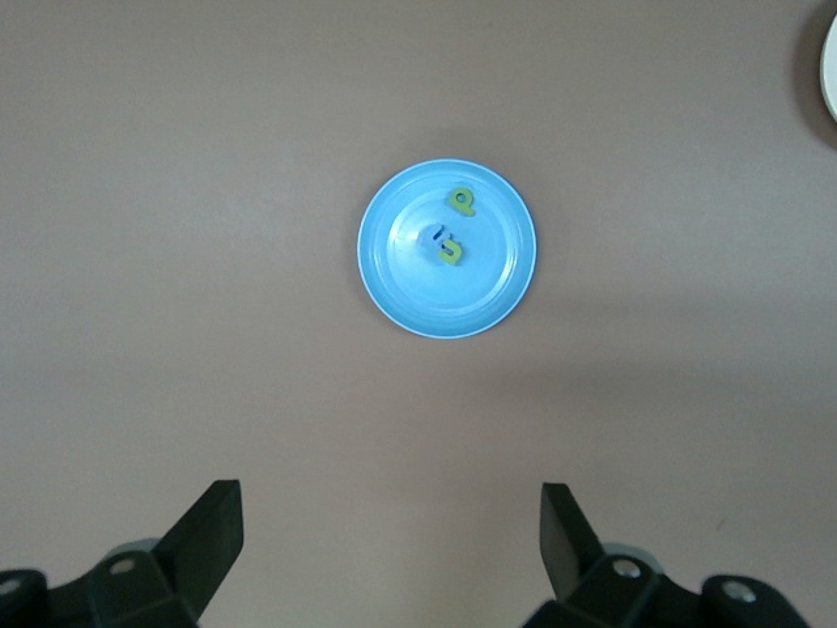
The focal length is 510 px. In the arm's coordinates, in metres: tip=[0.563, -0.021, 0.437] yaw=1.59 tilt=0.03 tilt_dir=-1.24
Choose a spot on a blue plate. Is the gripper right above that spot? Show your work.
Blue plate: at (407, 262)
Spot straight below the gripper: (425, 337)
Error right in the image ≈ -0.019 m
Error up in the image ≈ 0.086 m
Image right, in the arm's axes = (cos(yaw), sin(yaw)) = (cos(1.59), sin(1.59)) = (-0.019, 1.000)
Image up, in the arm's axes = (-sin(yaw), cos(yaw)) = (-1.000, -0.019)
Move = error right × image right + error up × image up = -0.019 × (-0.019, 1.000) + 0.086 × (-1.000, -0.019) = (-0.086, -0.021) m
Goal = tip + move = (0.563, -0.021) + (-0.086, -0.021) = (0.477, -0.042) m
Distance to move = √((-0.086)² + (-0.021)²) = 0.089 m
Lined up (within 0.02 m)? 0.089 ≥ 0.02, so no
